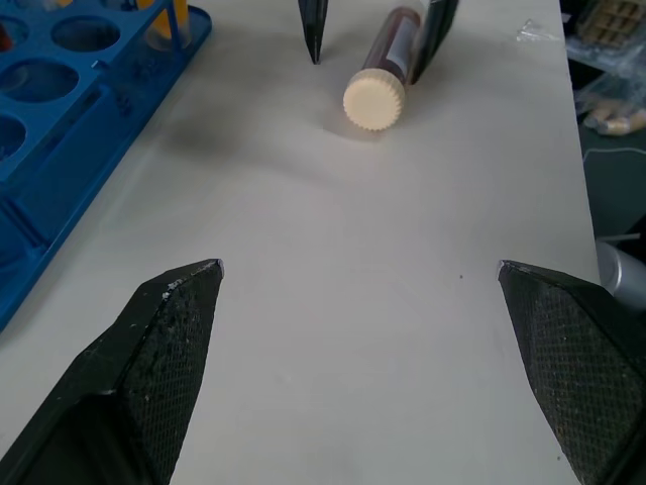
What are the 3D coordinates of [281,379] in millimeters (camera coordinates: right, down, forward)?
(-16, 52, 152)

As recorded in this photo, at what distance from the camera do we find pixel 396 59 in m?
0.23

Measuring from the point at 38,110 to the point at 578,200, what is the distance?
0.898ft

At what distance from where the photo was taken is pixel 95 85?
16.5 centimetres

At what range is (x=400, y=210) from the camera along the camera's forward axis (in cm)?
20.6

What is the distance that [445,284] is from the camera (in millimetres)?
186

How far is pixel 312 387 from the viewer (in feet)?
0.50

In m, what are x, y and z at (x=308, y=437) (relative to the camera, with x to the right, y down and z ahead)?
(-0.006, 0.069, 0.142)

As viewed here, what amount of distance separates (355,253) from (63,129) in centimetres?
13.2

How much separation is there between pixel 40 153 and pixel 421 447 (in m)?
0.18

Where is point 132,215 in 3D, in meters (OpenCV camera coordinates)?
(-0.088, -0.013, 0.182)

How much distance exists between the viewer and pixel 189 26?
0.24m

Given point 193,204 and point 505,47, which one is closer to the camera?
point 193,204

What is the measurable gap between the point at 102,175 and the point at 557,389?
0.20 m

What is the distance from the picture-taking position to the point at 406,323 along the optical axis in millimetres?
172

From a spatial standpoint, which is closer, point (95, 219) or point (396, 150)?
point (95, 219)

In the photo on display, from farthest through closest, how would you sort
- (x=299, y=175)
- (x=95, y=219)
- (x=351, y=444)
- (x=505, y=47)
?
(x=505, y=47), (x=299, y=175), (x=95, y=219), (x=351, y=444)

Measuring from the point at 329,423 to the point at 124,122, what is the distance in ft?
0.56

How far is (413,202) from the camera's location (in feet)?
0.69

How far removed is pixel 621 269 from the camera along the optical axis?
33.4cm

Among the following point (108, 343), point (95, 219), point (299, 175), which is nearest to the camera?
point (108, 343)

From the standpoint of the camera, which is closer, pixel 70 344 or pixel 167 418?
pixel 167 418

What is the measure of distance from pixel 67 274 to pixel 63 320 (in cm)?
2.1
